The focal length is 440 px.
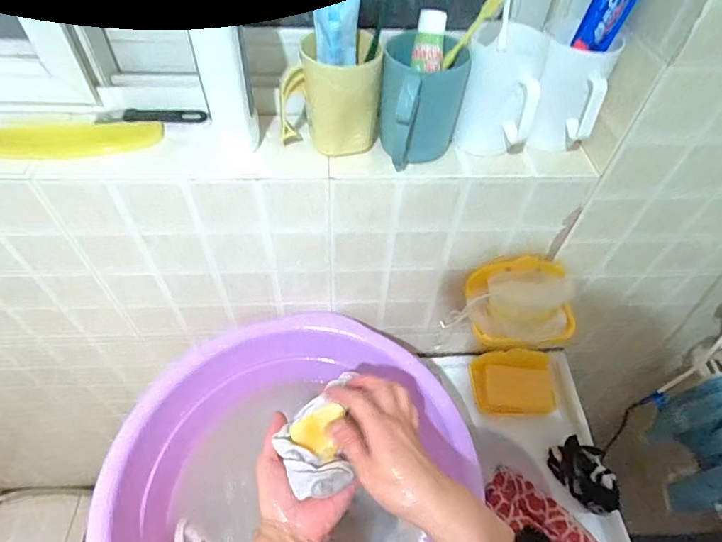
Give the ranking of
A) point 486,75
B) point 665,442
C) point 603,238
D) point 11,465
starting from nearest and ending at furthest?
point 486,75 → point 603,238 → point 665,442 → point 11,465

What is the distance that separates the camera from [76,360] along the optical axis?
70.2cm

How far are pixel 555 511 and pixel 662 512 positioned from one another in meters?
0.26

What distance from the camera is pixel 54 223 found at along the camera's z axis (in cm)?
48.3

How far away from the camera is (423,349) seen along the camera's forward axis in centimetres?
73.9

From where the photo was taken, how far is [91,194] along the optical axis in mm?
449

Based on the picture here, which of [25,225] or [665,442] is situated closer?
[25,225]

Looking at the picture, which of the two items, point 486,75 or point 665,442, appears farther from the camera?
point 665,442

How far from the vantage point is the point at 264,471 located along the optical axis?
0.44 meters

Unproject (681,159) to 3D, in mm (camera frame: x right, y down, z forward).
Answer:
(341, -119, 464)

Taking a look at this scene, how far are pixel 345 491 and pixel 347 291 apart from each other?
0.852 feet

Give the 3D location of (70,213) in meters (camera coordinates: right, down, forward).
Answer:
(-0.315, -0.063, 0.472)

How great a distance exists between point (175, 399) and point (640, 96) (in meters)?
0.62

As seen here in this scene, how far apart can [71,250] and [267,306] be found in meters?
0.25

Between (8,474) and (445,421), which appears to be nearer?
(445,421)

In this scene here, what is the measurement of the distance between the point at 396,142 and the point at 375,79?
64 millimetres

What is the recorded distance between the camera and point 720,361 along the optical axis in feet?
2.35

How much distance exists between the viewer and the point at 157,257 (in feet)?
1.75

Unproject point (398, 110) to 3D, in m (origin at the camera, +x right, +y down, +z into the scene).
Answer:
(0.035, -0.151, 0.408)

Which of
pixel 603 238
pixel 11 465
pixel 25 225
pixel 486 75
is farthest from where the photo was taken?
pixel 11 465

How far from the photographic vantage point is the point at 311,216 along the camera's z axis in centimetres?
49.9

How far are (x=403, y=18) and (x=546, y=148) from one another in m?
0.23

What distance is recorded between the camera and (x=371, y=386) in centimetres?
46.1
